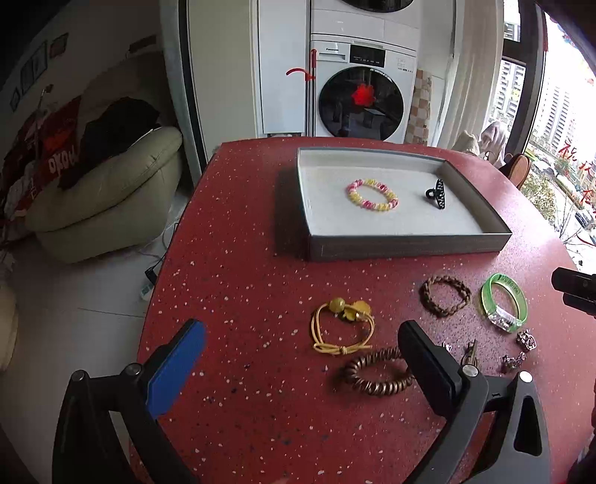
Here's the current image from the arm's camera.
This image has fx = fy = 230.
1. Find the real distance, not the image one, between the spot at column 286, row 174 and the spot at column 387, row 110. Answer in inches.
44.1
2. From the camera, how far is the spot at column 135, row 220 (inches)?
29.6
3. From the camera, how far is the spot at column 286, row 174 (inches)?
14.0
